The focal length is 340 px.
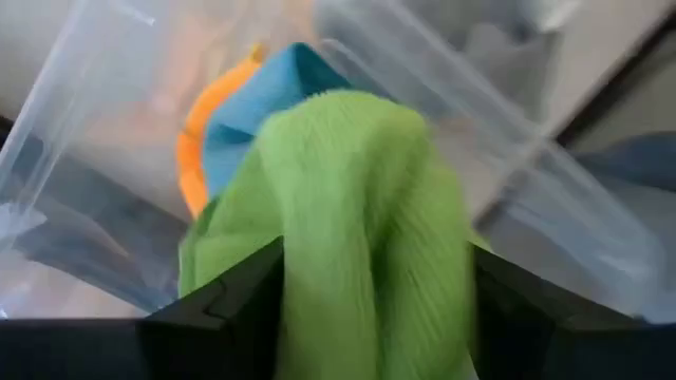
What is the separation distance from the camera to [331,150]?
88mm

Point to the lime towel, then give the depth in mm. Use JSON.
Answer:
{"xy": [360, 190], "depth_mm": 84}

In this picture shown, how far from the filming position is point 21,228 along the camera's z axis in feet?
0.898

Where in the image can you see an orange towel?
(195, 143)

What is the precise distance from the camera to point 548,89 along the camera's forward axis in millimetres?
306

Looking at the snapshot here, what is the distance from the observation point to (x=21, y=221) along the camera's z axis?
0.272m

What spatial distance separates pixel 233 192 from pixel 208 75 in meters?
0.180

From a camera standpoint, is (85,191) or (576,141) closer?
(85,191)

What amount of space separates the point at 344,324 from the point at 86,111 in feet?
0.919

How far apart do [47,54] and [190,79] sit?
0.316 ft

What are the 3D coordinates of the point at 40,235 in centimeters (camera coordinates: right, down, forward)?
(-24.8, 3.5, 27.9)

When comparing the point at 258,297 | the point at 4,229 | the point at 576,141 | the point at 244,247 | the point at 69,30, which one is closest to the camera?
the point at 258,297

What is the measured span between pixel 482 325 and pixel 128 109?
284 mm

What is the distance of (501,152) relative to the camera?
323mm

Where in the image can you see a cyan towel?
[252, 117]

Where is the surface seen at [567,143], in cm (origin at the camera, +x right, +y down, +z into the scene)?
(22.0, -4.8, 32.8)

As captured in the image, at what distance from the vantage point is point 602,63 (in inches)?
11.95

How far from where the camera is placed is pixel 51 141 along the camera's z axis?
261mm

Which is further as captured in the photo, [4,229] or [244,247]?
[4,229]

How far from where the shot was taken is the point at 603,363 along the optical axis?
0.163ft
